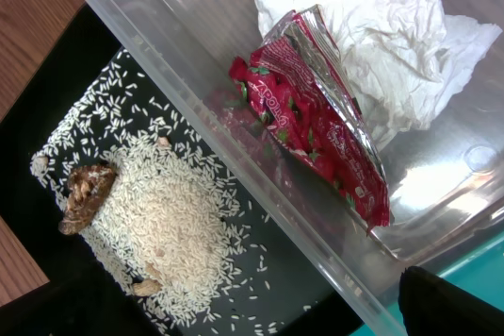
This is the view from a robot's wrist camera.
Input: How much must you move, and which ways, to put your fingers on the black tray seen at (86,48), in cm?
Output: Move 12.6 cm left, 5.4 cm up and 17.4 cm forward.
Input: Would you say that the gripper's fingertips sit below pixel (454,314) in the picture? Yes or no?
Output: No.
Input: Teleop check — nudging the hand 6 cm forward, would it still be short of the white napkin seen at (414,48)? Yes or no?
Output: Yes.
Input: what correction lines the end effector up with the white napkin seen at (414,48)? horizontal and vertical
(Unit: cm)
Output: You'd go 8.6 cm right and 5.9 cm up.
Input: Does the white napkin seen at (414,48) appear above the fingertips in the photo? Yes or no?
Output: Yes.
